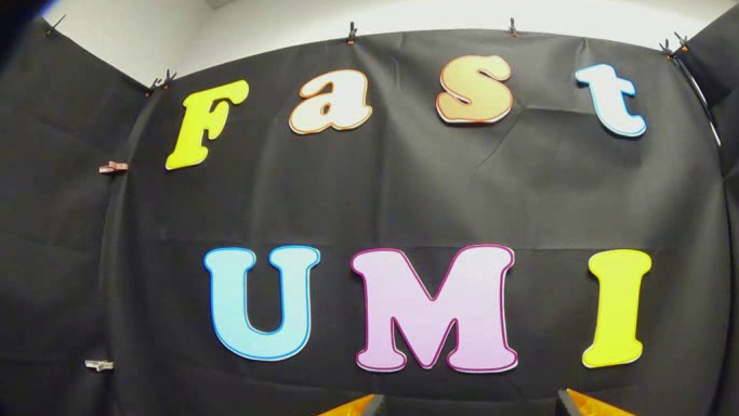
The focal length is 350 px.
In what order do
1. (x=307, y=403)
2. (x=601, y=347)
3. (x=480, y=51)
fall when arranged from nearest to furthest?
1. (x=601, y=347)
2. (x=307, y=403)
3. (x=480, y=51)

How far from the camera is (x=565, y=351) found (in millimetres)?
594

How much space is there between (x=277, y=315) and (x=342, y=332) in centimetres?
17.6

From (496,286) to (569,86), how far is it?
2.217 ft

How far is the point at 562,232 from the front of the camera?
0.694 meters

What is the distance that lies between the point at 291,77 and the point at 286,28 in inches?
14.15

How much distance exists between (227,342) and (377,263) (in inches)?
19.02

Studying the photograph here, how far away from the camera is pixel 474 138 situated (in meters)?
0.838

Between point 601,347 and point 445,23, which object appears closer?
point 601,347

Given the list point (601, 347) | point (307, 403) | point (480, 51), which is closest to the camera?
point (601, 347)

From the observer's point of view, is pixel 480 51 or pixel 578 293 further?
pixel 480 51

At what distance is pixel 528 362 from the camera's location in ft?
2.001

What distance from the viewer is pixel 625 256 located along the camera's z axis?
0.622 meters

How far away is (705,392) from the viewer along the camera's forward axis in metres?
0.424

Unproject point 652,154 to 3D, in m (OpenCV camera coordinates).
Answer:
(0.715, -0.193, 0.702)

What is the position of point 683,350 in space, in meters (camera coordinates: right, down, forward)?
(0.680, 0.356, 0.494)

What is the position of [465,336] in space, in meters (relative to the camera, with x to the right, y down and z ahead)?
(0.190, 0.304, 0.669)

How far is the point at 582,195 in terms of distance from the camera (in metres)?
0.714

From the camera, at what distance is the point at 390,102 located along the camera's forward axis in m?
0.925

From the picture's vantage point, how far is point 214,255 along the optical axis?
917mm

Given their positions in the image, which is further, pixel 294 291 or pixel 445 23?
pixel 445 23

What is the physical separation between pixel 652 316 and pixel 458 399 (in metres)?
0.492

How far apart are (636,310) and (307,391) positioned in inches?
31.25
